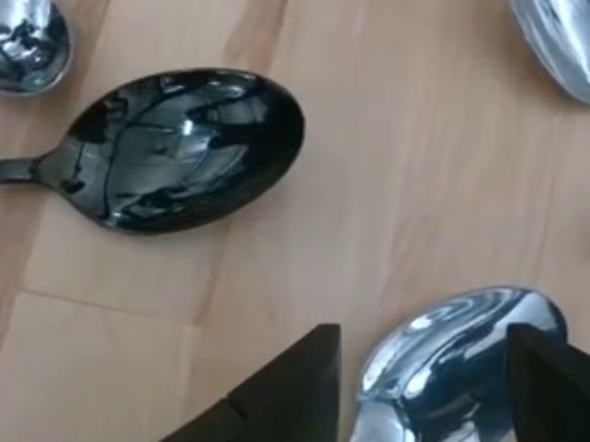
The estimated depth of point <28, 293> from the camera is 0.16 metres.
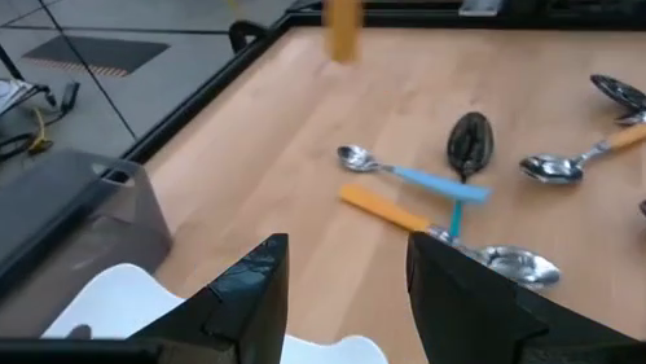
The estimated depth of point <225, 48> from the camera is 2.80 metres.
